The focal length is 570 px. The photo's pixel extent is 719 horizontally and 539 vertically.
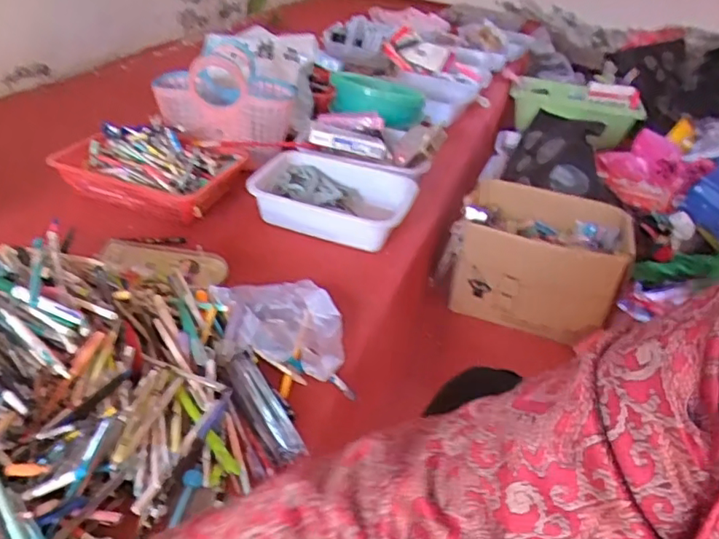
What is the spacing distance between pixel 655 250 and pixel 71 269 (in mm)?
1298

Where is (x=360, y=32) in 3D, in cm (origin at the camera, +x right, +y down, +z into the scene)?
(0.3, -79.3, 189.8)

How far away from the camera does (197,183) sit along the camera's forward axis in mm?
1039

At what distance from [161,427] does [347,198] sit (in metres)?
0.605

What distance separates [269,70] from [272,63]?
0.030 meters

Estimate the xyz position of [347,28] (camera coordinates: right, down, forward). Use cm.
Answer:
(-4.1, -81.1, 190.9)

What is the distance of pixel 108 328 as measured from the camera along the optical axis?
0.626m

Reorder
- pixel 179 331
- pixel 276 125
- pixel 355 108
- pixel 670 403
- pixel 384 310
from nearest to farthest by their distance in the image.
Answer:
pixel 670 403
pixel 179 331
pixel 384 310
pixel 276 125
pixel 355 108

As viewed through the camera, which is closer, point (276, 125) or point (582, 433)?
point (582, 433)

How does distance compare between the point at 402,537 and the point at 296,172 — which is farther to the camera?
the point at 296,172

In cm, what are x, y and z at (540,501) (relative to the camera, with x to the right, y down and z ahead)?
(6.6, 8.5, 21.2)

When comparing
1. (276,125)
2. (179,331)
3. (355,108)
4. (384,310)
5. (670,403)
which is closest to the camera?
(670,403)

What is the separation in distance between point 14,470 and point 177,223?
602mm

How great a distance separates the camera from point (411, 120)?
1.398 m

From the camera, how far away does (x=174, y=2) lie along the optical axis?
2.096m

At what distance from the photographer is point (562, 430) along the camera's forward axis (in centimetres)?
21.2

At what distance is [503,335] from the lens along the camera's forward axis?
118.7 cm

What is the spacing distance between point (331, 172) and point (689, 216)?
0.871 meters

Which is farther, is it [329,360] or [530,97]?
[530,97]

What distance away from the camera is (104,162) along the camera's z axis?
1.092 meters

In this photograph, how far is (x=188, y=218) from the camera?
3.371ft

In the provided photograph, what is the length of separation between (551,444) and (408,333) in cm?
88.2

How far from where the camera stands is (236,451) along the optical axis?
646 millimetres
